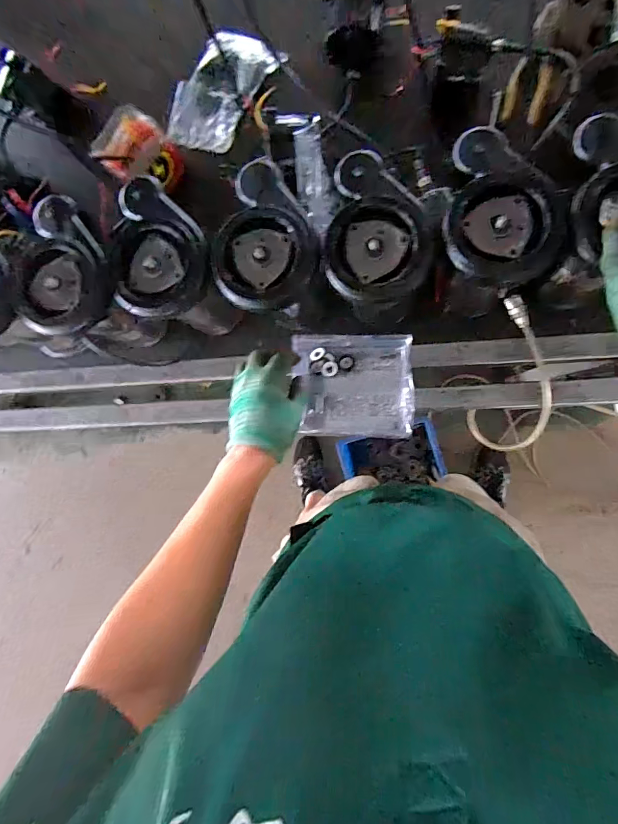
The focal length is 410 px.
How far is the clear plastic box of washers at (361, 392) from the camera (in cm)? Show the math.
Edges: (293, 374), (412, 374)
True span ≈ 17.2 cm
Span in the image = 412 - 293 = 119 px
Depth = focal length * true span / span in the image = 410 * 17.2 / 119 = 59.3 cm
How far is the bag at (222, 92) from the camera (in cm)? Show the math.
Edges: (252, 36), (185, 148)
True span ≈ 20.6 cm
Span in the image = sqrt((252 - 185)^2 + (148 - 36)^2) = 131 px
Depth = focal length * true span / span in the image = 410 * 20.6 / 131 = 64.5 cm
